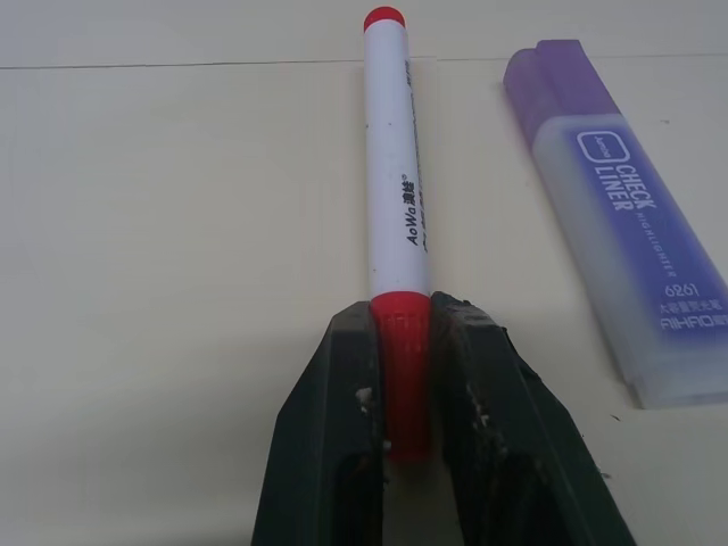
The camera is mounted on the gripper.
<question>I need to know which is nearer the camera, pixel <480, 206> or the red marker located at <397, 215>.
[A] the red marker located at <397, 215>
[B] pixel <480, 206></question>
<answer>A</answer>
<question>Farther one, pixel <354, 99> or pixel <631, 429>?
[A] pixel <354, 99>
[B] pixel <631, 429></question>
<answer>A</answer>
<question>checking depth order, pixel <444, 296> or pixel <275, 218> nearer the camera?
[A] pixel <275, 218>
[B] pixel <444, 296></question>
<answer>B</answer>
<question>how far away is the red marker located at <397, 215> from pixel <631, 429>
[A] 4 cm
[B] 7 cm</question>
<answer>B</answer>
